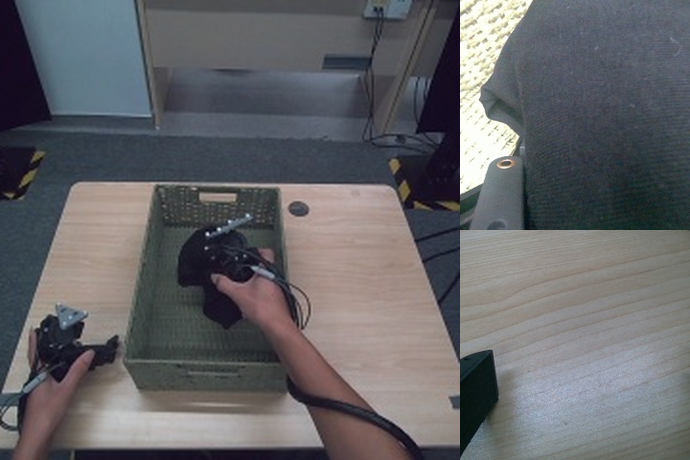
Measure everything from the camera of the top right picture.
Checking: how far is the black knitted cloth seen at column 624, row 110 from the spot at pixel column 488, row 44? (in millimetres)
164 millimeters
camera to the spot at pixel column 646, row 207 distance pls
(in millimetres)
52 millimeters
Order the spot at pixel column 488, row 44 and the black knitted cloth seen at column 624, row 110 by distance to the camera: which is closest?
The black knitted cloth seen at column 624, row 110
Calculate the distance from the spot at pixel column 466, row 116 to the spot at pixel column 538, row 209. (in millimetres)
163 millimeters
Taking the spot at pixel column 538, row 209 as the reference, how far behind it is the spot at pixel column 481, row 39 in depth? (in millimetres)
111 millimeters
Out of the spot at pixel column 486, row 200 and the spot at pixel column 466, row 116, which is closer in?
The spot at pixel column 486, row 200
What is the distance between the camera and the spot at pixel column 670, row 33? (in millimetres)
67 millimeters
